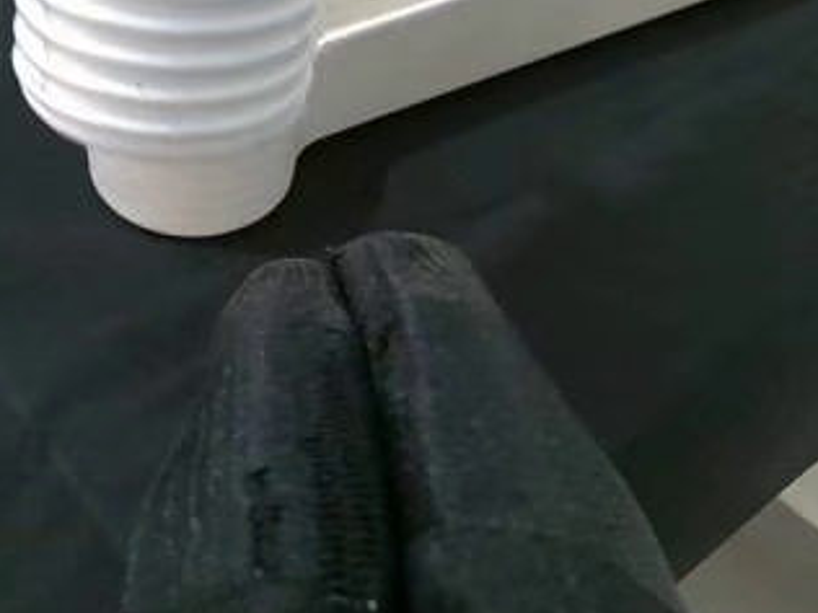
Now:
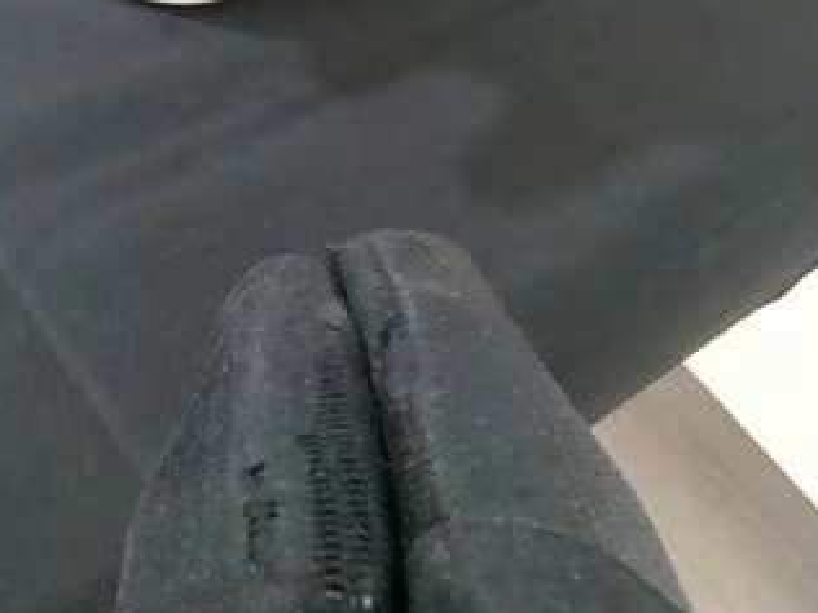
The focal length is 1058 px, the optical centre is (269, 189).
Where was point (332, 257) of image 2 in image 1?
on the gripper
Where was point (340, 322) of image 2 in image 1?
on the gripper
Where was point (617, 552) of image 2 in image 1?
on the gripper
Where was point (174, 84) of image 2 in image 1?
[207, 304]
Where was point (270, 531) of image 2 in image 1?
on the gripper
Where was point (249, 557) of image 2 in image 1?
on the gripper
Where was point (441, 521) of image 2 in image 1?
on the gripper
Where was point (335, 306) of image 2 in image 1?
on the gripper
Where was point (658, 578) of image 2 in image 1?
on the gripper
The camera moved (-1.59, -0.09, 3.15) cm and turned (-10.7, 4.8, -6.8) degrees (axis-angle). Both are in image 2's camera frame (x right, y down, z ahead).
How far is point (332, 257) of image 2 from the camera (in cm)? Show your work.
Same point in image 1: it moves with the camera, so can't triangulate
Estimated depth ≈ 9.4 cm
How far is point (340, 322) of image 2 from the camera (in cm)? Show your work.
Same point in image 1: it moves with the camera, so can't triangulate
Estimated depth ≈ 8.0 cm
